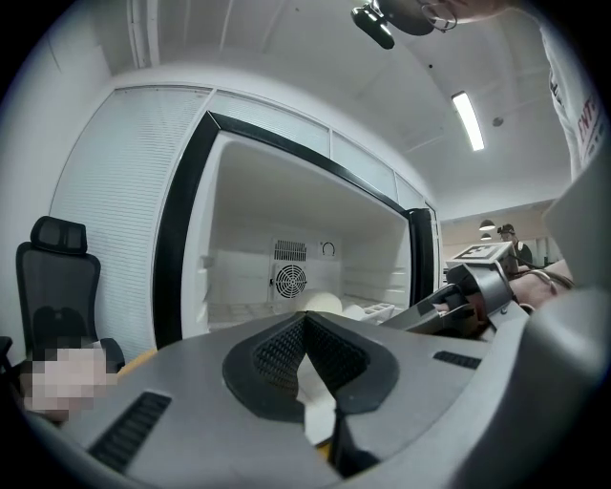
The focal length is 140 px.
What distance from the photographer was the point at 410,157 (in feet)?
6.87

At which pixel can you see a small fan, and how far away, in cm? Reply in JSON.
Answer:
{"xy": [289, 280], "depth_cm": 32.0}

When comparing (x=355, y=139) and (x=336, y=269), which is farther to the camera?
(x=355, y=139)

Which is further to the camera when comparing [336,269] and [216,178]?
[336,269]

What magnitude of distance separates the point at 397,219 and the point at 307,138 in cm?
114.6

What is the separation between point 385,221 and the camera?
0.904ft

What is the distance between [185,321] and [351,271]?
0.38 m

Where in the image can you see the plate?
[325,303]

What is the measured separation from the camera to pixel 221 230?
259mm

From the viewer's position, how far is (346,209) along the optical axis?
238 millimetres

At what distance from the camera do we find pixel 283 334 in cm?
7.7

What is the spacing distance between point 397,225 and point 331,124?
1.48 meters

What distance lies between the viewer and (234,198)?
0.18 meters

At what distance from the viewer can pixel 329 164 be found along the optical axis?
0.16 metres

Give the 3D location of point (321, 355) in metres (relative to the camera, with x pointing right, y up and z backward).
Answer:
(0.011, -0.077, -0.083)

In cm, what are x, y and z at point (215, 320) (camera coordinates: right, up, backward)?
(-12.0, -10.3, -15.9)

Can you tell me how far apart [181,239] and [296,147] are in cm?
13.3

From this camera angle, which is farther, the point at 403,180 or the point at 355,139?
the point at 403,180

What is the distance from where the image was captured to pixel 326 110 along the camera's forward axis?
1.21m
